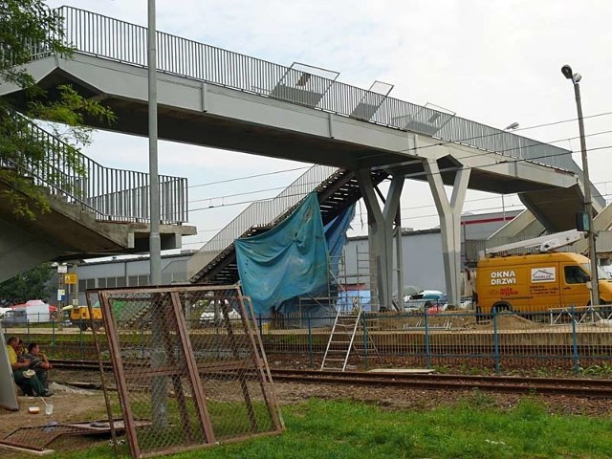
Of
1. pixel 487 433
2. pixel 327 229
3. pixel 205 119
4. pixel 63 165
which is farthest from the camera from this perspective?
pixel 327 229

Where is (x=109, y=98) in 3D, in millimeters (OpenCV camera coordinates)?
(-5403, -3589, 22594)

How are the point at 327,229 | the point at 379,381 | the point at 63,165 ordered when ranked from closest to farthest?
the point at 63,165, the point at 379,381, the point at 327,229

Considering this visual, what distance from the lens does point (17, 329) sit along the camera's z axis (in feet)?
143

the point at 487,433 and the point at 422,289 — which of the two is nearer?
the point at 487,433

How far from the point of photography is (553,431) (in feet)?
36.3

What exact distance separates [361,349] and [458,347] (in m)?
3.16

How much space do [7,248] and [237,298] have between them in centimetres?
898

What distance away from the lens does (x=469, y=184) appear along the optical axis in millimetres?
41094

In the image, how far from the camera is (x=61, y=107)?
12.6 m

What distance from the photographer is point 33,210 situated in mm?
17156

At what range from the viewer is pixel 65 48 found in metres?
13.1

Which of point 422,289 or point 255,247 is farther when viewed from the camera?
point 422,289

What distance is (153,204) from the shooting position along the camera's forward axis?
13.1 metres

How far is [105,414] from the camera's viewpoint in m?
14.7

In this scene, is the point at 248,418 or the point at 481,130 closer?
the point at 248,418

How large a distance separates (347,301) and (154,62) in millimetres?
20826

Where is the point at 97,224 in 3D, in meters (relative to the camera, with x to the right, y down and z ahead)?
(-4.82, -0.12, 18.95)

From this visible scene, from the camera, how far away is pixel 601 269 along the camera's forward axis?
33.4 meters

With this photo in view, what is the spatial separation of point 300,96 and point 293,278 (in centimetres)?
704

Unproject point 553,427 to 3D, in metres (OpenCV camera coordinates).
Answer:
(3.42, 2.75, 11.38)

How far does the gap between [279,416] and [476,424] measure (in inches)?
113

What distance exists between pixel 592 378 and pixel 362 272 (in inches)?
2213
